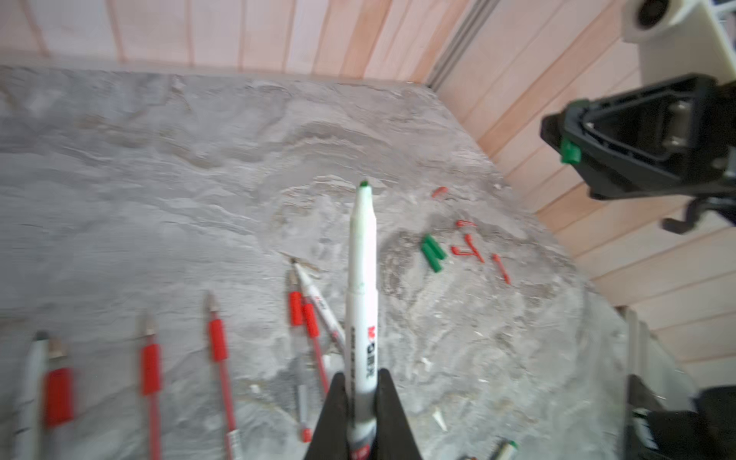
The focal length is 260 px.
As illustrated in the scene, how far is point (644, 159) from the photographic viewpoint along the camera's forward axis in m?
0.16

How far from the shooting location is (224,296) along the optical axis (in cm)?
22.5

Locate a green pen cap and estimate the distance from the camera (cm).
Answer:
(570, 152), 16.4 cm

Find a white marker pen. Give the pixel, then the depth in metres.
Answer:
(361, 278), 0.090 metres

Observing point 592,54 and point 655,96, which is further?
point 592,54

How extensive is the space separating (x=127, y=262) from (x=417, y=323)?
281mm

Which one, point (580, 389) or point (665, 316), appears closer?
point (580, 389)

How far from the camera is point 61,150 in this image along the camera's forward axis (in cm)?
22.2

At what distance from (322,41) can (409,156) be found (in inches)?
9.55

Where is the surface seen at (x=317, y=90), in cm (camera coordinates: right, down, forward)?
(-7.5, -23.1, 44.1)

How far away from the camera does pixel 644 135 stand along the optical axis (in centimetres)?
16.8

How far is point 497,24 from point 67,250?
31.55 inches

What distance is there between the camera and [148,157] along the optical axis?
0.25 m

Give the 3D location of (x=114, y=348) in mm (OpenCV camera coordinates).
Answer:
(-171, 73, 178)

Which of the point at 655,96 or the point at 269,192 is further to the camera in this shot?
the point at 269,192

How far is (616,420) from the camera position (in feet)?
1.26

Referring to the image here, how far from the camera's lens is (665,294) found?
1.814 ft

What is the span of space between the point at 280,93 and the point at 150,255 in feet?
0.93

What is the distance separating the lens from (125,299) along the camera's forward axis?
0.634 ft
